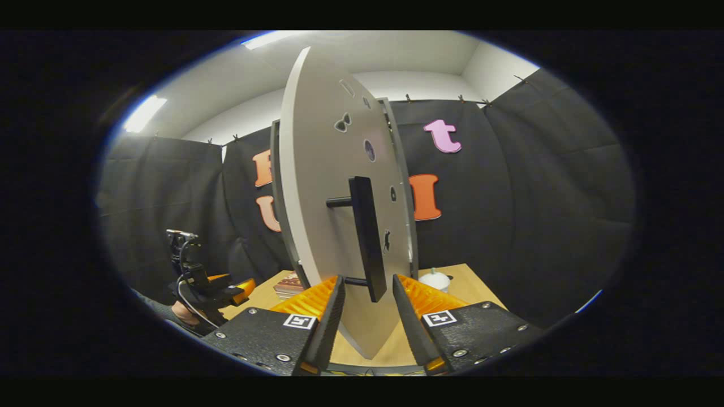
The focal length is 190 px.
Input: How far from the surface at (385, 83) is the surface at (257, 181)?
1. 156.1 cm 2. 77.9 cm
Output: 1. 156.1 cm
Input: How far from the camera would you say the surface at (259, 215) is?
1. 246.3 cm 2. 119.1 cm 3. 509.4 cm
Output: 2. 119.1 cm
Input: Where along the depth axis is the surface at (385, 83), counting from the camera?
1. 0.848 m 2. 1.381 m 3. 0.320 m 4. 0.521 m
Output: 2. 1.381 m
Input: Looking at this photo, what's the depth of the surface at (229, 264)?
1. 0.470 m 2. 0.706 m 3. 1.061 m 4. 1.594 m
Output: 3. 1.061 m
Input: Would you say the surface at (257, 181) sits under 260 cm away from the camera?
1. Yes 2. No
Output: 1. Yes
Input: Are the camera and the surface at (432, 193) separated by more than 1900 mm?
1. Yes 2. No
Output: 2. No
